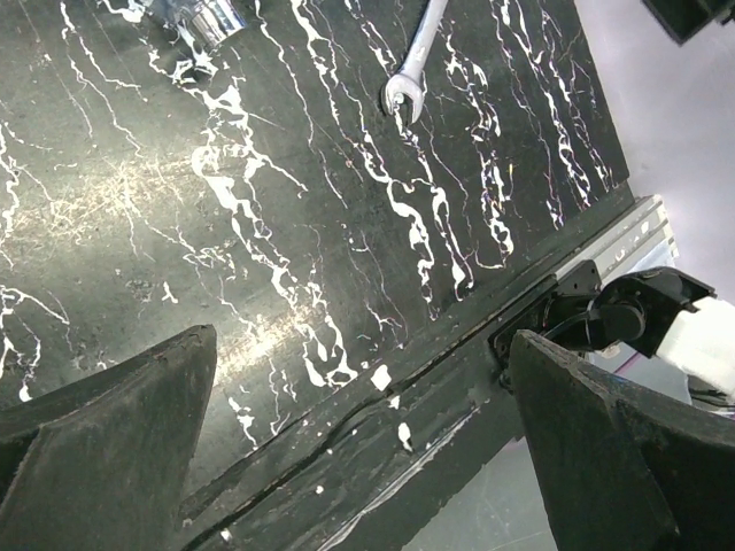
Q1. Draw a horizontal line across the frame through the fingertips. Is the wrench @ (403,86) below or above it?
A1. Above

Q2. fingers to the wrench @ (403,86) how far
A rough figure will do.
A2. Roughly 361 millimeters

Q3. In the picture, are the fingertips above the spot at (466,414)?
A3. Yes

